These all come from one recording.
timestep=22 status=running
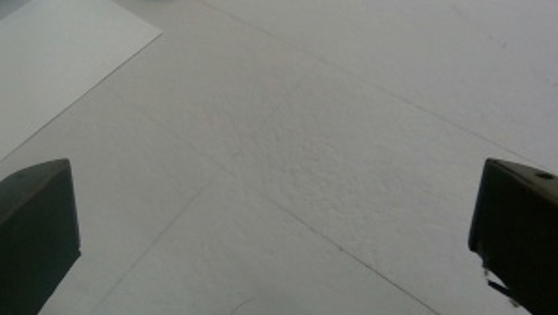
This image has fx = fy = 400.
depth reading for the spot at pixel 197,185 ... 196 mm
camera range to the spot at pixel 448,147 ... 210 mm
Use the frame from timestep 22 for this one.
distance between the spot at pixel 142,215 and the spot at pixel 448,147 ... 156 mm
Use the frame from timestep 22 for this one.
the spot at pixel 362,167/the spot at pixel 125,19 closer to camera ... the spot at pixel 362,167
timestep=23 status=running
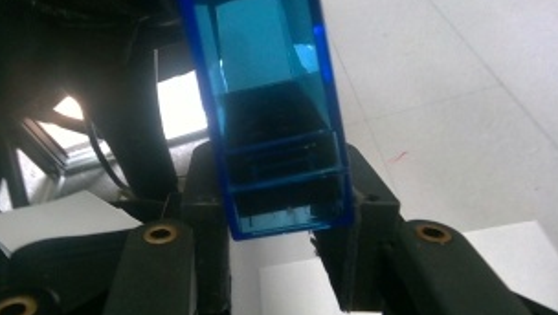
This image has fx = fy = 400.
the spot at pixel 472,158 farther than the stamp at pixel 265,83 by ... 170 mm
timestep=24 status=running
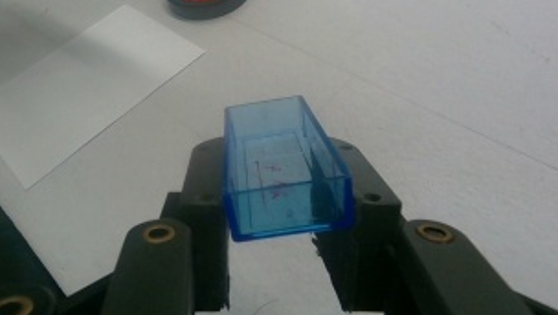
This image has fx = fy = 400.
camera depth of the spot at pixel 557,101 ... 225 mm
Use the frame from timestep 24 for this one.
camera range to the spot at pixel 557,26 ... 256 mm
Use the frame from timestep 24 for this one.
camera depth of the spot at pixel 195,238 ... 77 mm
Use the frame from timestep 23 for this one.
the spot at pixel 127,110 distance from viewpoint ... 389 mm
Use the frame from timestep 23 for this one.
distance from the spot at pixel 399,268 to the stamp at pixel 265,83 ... 43 mm
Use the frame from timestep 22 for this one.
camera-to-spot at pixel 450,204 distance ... 194 mm
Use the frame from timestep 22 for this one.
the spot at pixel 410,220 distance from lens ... 189 mm
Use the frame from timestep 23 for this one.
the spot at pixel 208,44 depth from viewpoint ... 76 mm
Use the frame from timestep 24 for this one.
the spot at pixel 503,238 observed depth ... 185 mm
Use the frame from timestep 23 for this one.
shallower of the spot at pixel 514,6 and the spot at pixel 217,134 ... the spot at pixel 217,134
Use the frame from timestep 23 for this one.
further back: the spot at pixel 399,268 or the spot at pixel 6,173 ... the spot at pixel 6,173
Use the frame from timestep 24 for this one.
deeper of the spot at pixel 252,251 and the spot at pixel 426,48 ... the spot at pixel 426,48
